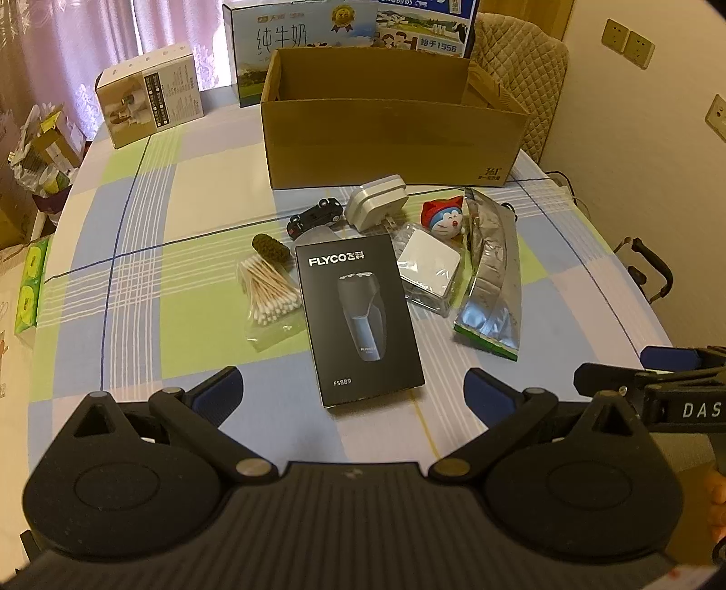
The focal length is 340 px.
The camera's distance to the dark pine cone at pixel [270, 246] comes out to 32.4cm.
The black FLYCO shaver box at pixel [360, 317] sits 25.3cm from the camera.
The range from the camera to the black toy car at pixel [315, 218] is 37.5cm.
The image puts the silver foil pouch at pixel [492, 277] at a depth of 29.5cm.
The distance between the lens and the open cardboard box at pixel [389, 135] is 36.7cm.
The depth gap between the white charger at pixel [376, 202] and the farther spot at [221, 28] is 70.9cm.
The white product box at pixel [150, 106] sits 44.8cm from the camera.
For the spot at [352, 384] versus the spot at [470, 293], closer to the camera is the spot at [352, 384].
